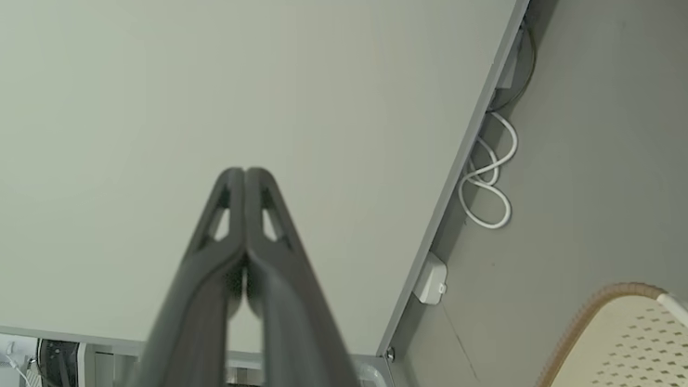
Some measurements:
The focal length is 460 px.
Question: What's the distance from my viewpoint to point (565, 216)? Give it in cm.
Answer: 72 cm

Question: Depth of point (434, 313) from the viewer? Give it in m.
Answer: 1.03 m

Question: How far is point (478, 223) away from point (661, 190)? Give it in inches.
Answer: 13 in

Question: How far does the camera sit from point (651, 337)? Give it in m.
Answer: 0.49 m

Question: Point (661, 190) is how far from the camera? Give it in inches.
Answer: 23 in

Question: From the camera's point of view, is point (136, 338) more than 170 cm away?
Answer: no

